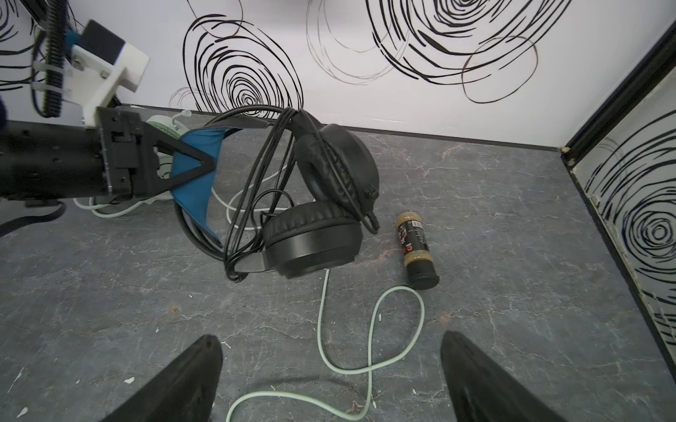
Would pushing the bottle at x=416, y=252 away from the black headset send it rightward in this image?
yes
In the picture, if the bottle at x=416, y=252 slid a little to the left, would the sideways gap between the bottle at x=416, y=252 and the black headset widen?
no
